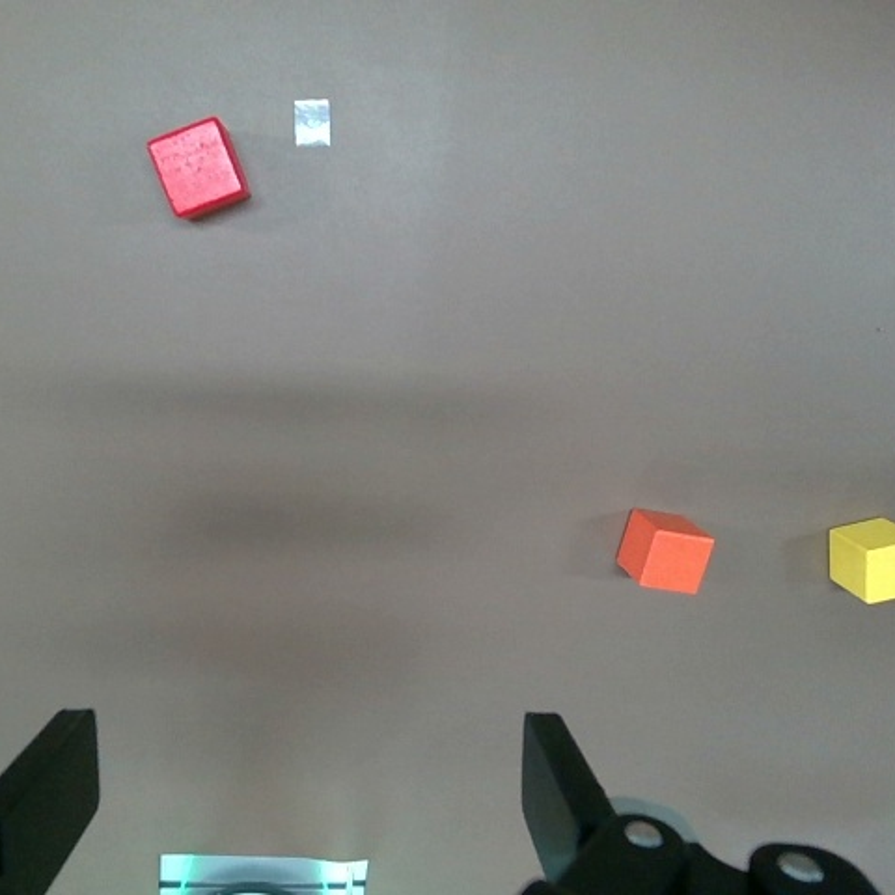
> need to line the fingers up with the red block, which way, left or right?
Left.
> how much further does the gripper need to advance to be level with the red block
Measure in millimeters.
318 millimetres.
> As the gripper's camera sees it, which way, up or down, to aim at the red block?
Up.
